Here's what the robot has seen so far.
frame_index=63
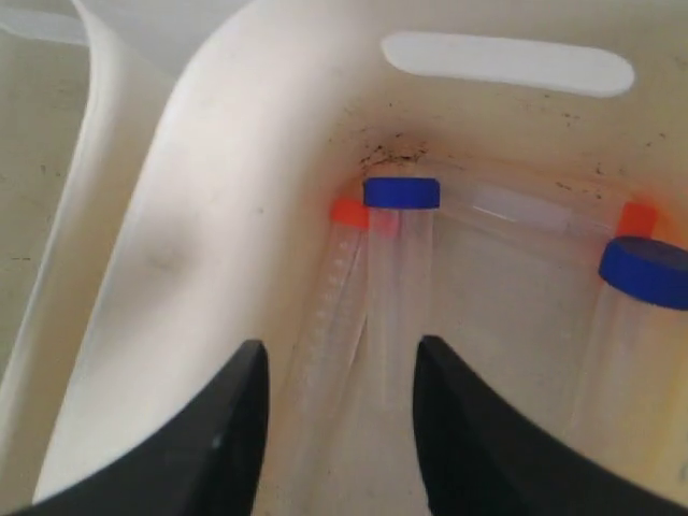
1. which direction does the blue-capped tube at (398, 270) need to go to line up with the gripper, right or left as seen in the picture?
Left
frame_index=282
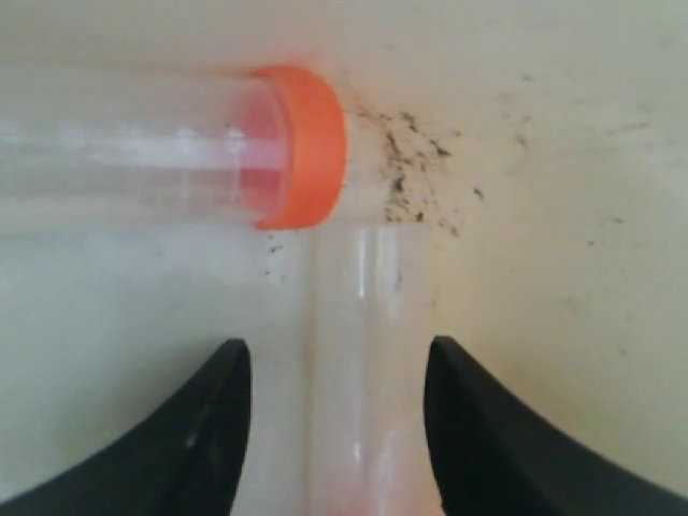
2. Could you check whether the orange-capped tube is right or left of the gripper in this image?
Left
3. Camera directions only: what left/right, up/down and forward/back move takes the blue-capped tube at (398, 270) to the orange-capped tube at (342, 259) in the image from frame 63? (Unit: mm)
28 mm to the left, 5 mm up, 10 mm forward
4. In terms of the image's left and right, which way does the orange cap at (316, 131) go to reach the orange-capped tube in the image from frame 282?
Left
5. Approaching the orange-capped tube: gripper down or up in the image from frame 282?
Up
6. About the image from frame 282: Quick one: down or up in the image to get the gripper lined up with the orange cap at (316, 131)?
Up
